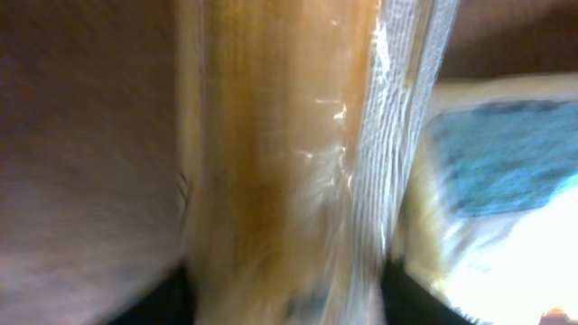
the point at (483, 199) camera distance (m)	0.142
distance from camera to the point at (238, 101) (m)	0.106
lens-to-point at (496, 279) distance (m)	0.164
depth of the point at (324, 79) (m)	0.110
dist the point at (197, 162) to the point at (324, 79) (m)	0.057
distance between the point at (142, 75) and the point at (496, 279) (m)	0.202
